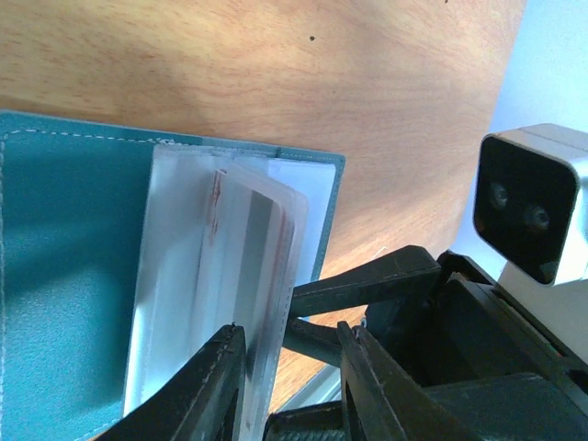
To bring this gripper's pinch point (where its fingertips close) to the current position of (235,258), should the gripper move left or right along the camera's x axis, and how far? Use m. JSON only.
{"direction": "left", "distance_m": 0.018}

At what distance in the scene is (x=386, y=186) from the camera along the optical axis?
11.06 inches

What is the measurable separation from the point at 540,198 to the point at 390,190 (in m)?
0.180

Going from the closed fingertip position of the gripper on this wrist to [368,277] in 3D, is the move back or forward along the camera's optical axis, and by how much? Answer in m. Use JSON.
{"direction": "forward", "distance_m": 0.048}

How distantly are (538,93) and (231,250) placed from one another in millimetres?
615

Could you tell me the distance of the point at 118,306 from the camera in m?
0.116

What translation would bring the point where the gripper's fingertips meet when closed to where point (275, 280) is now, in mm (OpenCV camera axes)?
(-5, -17, 1)

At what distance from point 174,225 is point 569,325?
0.138 meters

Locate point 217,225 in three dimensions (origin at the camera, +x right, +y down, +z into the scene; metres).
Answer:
(-0.026, 0.003, 0.127)

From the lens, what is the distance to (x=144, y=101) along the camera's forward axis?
0.342ft

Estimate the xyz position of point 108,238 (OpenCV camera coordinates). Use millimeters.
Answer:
(-54, 6, 106)

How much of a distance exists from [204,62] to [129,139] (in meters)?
0.036

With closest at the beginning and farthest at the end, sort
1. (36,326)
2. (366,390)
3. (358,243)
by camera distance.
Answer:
(366,390)
(36,326)
(358,243)

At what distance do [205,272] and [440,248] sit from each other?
482 millimetres

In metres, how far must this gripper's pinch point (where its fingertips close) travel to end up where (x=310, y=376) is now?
0.201

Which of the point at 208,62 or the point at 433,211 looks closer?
the point at 208,62

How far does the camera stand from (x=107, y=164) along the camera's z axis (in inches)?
3.90

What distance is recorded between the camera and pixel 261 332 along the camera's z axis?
0.324 ft

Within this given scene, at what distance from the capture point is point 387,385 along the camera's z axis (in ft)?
0.209

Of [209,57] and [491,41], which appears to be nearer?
[209,57]

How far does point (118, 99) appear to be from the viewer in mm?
98

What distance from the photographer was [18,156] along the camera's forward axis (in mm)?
82

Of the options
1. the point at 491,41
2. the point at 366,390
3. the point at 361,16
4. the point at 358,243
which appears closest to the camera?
the point at 366,390

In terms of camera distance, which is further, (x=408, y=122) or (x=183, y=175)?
(x=408, y=122)

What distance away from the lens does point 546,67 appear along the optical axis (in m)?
0.532

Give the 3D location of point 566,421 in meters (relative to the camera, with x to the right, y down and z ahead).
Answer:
(0.069, 0.051, 0.089)
